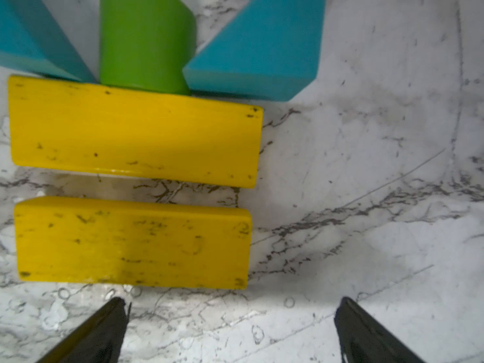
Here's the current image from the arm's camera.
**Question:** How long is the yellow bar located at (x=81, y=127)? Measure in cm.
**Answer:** 8.8 centimeters.

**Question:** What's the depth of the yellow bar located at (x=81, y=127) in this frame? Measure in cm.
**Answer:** 7.7 centimeters.

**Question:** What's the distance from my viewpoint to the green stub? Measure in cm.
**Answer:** 7.3 centimeters.

